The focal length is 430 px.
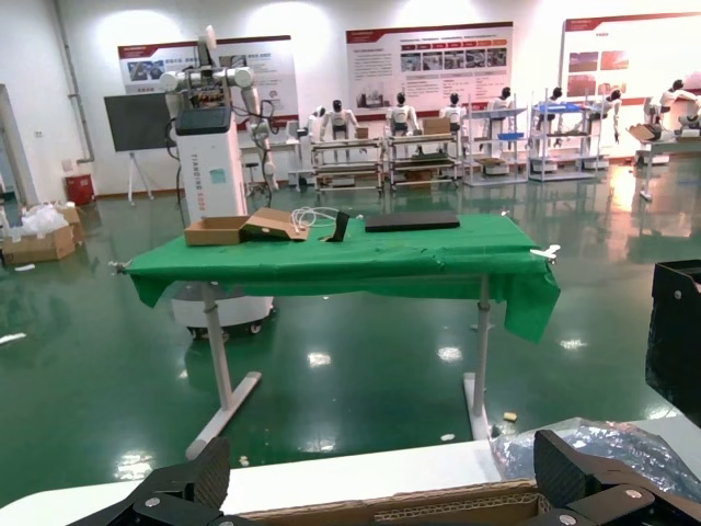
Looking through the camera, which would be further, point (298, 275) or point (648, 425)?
point (298, 275)

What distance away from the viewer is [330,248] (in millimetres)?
1330

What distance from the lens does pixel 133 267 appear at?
1.265 metres

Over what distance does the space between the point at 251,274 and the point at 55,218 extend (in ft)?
14.753

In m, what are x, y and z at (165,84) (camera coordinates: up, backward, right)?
(1.014, -2.455, -1.052)

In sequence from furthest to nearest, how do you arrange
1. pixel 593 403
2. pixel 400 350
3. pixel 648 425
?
pixel 400 350 > pixel 593 403 > pixel 648 425

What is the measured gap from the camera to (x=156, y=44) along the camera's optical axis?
6786 mm

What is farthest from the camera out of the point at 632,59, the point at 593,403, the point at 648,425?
the point at 632,59

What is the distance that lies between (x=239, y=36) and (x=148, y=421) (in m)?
6.624

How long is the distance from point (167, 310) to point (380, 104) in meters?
5.353

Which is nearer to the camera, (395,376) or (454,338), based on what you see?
(395,376)

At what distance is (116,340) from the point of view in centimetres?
251.7

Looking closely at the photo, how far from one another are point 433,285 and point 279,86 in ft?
20.817

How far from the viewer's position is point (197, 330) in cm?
247.0

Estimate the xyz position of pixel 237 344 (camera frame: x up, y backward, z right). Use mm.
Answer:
(-448, -2306, -598)

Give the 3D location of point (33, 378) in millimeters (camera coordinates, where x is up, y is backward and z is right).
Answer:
(-596, -2153, -1598)

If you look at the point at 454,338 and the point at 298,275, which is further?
the point at 454,338

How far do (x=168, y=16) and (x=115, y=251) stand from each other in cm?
438.9

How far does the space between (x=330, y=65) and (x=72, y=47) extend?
4161 mm

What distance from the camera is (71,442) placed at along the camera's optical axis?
1669 mm

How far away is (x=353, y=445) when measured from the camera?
1513 millimetres

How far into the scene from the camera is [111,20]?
6.739 metres

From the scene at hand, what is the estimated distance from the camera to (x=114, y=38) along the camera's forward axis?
267.78 inches
